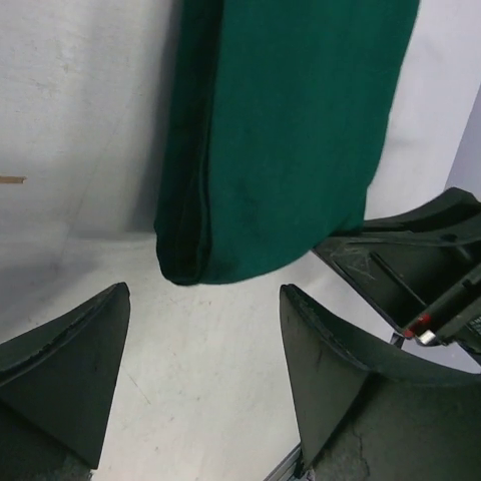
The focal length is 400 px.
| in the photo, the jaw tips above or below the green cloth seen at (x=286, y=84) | below |
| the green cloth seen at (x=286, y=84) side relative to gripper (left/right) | right |
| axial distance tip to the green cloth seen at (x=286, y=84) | 8 centimeters |
